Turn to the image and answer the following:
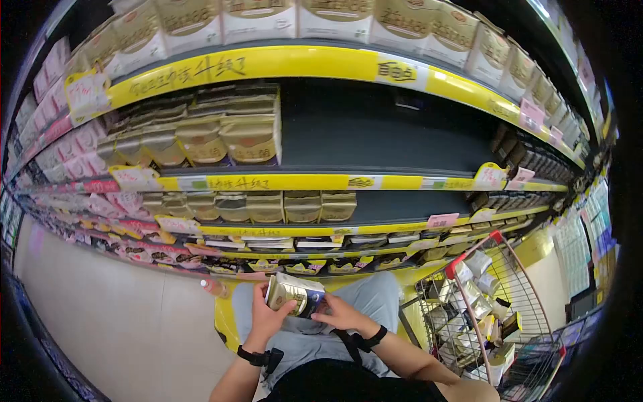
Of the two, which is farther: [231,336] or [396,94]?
[231,336]

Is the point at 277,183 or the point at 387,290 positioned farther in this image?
the point at 387,290

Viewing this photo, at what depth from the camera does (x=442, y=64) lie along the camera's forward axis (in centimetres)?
22.1

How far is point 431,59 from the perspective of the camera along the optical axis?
22.0cm

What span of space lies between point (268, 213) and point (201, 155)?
24.9 cm

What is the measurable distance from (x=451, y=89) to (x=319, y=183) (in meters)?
0.31

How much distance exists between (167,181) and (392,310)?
29.74 inches

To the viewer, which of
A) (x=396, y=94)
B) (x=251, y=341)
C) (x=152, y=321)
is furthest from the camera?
(x=152, y=321)

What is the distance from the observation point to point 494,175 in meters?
0.43

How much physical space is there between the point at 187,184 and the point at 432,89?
49.3 cm

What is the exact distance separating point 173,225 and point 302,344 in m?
0.56

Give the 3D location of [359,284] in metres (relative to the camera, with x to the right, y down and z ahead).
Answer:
(0.196, 0.370, 0.748)

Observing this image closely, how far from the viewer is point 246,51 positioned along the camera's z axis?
197mm

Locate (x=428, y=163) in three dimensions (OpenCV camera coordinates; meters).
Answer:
(0.373, -0.089, 0.568)

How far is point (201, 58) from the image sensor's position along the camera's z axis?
0.19m

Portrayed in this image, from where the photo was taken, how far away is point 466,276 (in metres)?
0.61

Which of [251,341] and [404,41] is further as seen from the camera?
[251,341]

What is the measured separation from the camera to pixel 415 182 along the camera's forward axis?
1.409 ft

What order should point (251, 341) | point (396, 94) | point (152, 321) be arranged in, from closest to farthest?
point (251, 341)
point (396, 94)
point (152, 321)

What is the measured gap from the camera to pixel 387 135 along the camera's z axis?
0.58m

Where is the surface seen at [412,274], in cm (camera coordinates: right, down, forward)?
(61.7, 49.7, 106.1)

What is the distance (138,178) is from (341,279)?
0.91 m

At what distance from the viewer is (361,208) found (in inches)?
22.19
